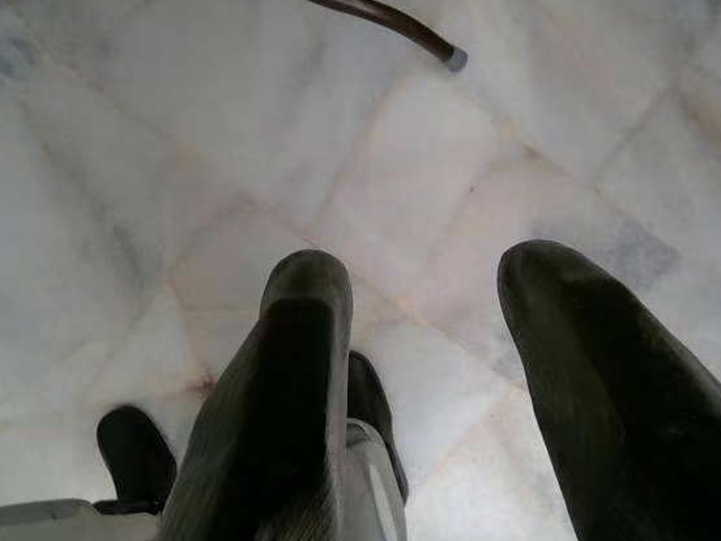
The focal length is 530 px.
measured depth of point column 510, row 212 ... 650 mm
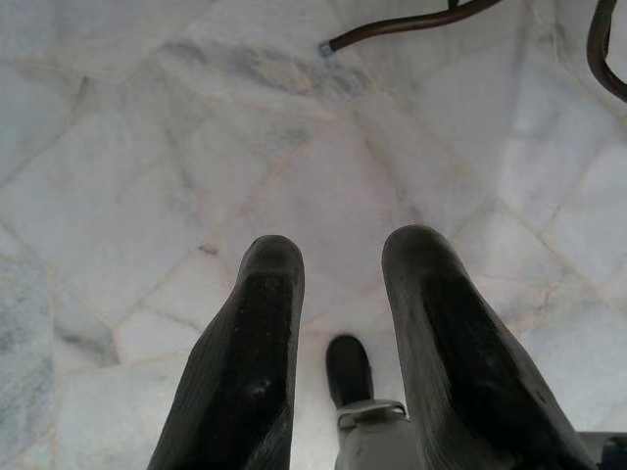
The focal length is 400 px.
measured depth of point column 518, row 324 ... 690 mm
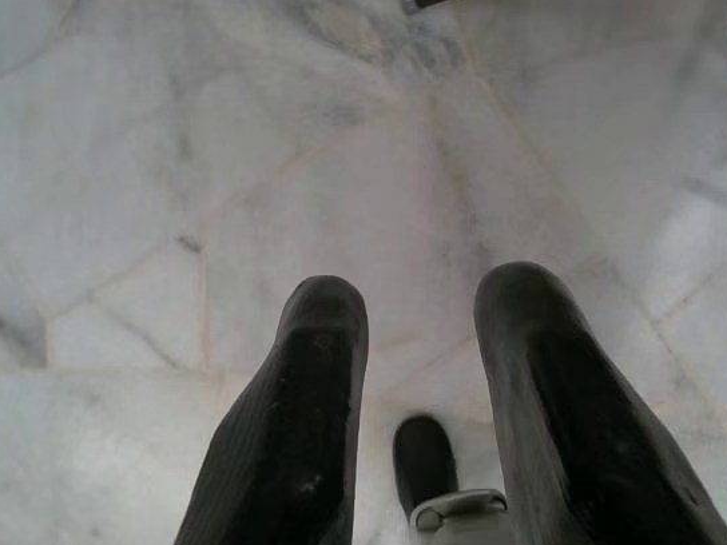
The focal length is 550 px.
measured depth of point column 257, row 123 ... 712 mm
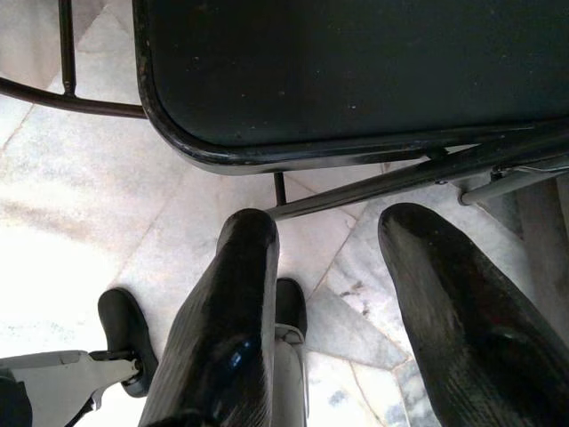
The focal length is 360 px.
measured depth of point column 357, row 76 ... 275 mm
